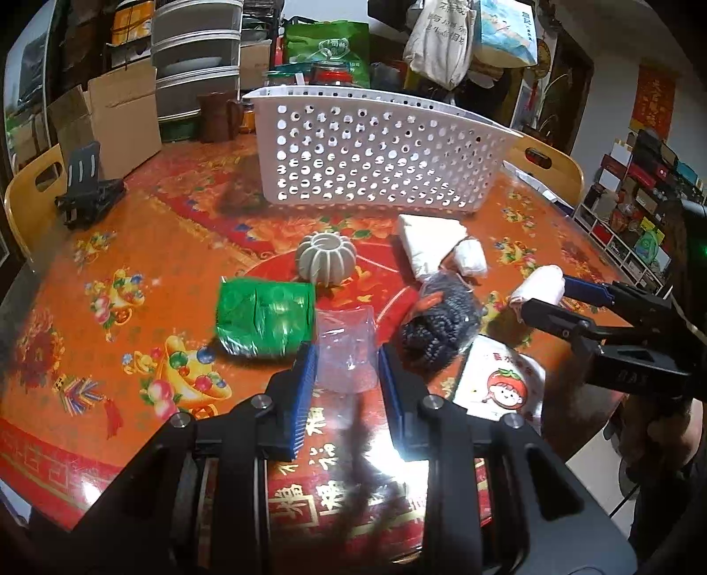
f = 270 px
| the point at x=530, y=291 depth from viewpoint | 160 mm. |
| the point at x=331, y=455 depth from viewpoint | 119 mm. |
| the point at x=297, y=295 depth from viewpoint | 153 mm. |
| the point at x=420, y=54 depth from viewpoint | 690 mm. |
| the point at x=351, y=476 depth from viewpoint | 112 mm. |
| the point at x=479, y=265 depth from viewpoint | 214 mm. |
